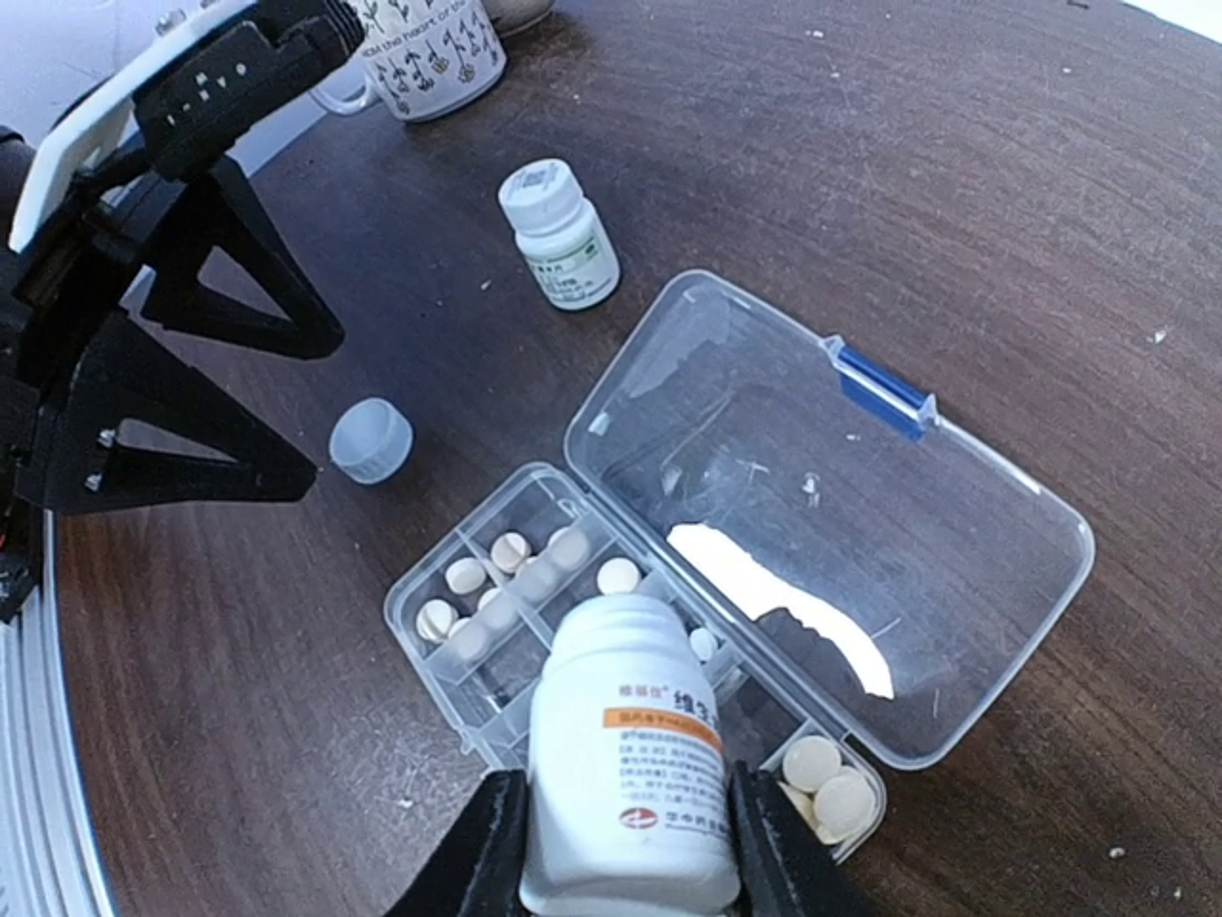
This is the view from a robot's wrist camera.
Question: Judging sizes from this photo as if everything were the same distance away, would you overestimate or underestimate the size of the white cap located at (371, 438) relative to the white bottle located at (631, 820)?
Answer: Underestimate.

Question: If the camera fired its flash, would the white bottle located at (631, 820) catch more of that light than the small bottle located at (562, 239)?
Answer: Yes.

Question: If the image is turned a quarter turn clockwise, does the small bottle located at (562, 239) end up lower or higher than the white cap located at (371, 438)?
Answer: Lower.

Question: If the robot turns its camera a little to the left, does the white cap located at (371, 438) move toward the middle of the view?
Answer: Yes.

